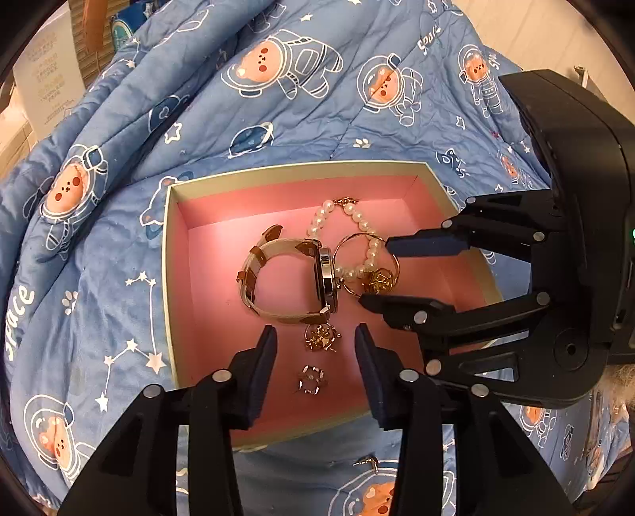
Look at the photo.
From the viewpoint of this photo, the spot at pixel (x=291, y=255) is 17.3 centimeters away.
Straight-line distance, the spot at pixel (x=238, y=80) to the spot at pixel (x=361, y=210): 16.5 centimeters.
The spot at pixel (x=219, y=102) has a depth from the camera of 16.8 centimeters.
